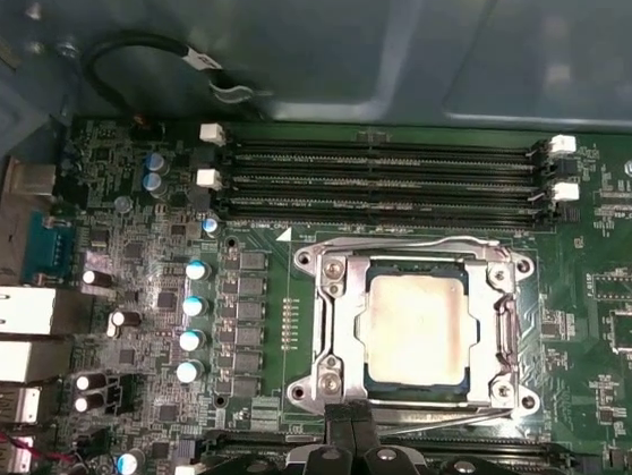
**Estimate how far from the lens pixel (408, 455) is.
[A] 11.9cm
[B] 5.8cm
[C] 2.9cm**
A

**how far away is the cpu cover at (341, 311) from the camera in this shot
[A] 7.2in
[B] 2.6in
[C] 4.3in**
A

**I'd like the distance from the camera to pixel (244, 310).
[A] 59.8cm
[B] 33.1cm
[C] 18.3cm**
C

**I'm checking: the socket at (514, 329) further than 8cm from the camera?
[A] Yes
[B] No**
A

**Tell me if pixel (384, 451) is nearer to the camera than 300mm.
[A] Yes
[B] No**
A

